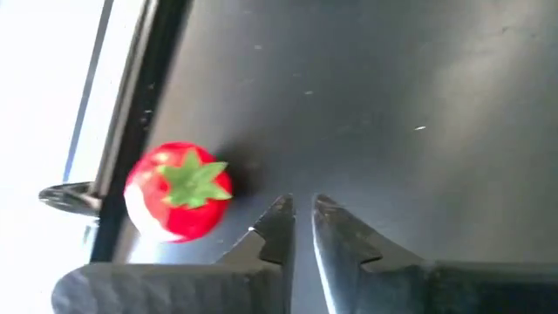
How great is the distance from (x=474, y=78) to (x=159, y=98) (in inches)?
9.20

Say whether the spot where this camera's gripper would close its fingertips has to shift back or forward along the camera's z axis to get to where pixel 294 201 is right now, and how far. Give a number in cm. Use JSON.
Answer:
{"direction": "forward", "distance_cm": 9.3}

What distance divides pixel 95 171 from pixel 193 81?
0.126m

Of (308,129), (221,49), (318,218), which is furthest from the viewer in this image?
(221,49)

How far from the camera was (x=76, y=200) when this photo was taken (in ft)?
0.854

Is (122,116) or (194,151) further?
(122,116)

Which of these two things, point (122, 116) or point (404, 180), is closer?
point (404, 180)

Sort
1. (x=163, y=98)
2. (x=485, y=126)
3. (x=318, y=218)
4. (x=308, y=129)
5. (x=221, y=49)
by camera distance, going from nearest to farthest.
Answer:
1. (x=318, y=218)
2. (x=485, y=126)
3. (x=308, y=129)
4. (x=221, y=49)
5. (x=163, y=98)

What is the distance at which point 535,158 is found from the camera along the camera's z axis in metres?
0.151

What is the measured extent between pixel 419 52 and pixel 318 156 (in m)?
0.089

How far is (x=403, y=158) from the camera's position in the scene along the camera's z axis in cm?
17.6

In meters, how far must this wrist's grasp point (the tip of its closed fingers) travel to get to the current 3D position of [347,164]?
0.087

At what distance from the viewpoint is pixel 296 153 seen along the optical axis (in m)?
0.201

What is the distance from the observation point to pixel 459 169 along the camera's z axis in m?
0.164

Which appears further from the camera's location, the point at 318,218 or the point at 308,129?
the point at 308,129

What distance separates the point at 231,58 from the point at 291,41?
0.050 metres

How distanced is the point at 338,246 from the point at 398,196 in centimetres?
12.2

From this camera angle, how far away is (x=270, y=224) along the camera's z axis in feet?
0.251

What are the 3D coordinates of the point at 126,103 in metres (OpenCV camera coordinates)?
(-0.137, -0.050, 0.249)

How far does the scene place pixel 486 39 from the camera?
0.158 metres

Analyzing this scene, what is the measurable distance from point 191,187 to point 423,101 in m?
0.154

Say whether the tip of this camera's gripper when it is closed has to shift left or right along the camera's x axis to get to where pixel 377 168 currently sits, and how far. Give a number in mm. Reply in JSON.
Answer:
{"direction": "right", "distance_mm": 52}

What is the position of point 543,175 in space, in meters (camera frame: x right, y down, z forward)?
(0.141, 0.009, 0.150)

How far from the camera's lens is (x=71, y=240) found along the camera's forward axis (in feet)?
0.879

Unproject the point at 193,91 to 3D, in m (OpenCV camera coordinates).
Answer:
(-0.072, -0.056, 0.233)

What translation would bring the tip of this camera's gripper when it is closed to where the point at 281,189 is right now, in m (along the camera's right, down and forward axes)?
(-0.010, 0.003, 0.097)

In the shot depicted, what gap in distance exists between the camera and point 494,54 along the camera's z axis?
0.157 metres
